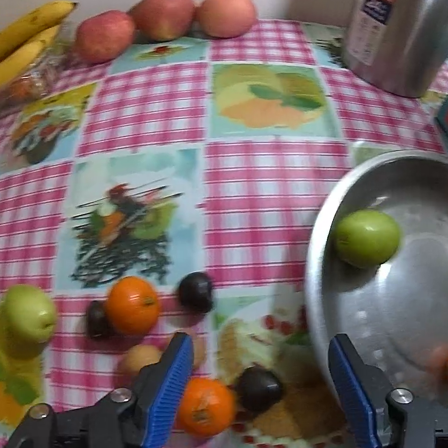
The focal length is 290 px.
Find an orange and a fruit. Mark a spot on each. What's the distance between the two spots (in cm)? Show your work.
Orange: at (206, 412), depth ≈ 14.2 cm
Fruit: at (368, 236), depth ≈ 17.3 cm
Offset across the image ≈ 13.7 cm
Depth offset = 17.3 − 14.2 = 3.1 cm
Straight-line distance = √(offset across the image² + depth offset²) = √(13.7² + 3.1²) = 14.0 cm
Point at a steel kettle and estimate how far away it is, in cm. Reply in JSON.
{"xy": [397, 55], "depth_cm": 23.1}
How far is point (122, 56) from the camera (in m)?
0.276
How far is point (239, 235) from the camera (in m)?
0.207
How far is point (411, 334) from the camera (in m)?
0.192
